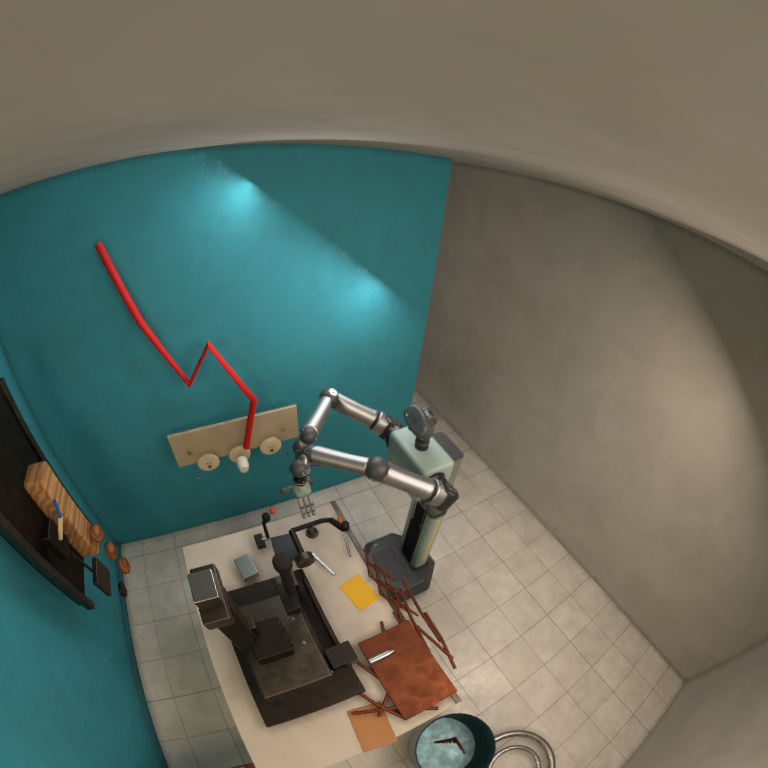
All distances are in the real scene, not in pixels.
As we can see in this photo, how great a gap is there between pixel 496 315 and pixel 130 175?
2839 millimetres

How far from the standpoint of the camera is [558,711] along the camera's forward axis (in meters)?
1.569

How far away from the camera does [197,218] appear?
147.0 centimetres

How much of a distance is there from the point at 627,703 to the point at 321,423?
3044 millimetres

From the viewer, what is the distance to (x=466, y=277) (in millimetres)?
3235

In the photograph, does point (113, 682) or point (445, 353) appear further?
point (445, 353)

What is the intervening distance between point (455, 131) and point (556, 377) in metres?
2.483

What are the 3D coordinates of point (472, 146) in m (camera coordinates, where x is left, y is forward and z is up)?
(-0.201, 0.688, 0.541)

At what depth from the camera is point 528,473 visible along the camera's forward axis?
119.76 inches

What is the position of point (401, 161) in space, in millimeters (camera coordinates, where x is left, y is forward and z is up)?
(-100, 1801, 1267)

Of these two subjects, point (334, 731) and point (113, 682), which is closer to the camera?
point (334, 731)

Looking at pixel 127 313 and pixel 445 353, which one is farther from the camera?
pixel 445 353

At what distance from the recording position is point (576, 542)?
262.0cm

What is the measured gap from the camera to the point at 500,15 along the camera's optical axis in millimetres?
69

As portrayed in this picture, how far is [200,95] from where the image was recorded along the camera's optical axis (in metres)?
0.208

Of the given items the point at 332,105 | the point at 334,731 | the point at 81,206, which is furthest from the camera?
the point at 81,206

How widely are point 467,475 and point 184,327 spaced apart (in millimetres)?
2798

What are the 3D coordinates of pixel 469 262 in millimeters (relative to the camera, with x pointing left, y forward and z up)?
(-785, 3148, 1116)

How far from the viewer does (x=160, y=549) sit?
7.688 ft

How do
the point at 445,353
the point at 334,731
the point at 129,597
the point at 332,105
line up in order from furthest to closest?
1. the point at 445,353
2. the point at 129,597
3. the point at 334,731
4. the point at 332,105

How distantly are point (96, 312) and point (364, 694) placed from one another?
2.236 metres

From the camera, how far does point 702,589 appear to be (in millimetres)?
1542

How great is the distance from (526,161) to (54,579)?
2.308 meters
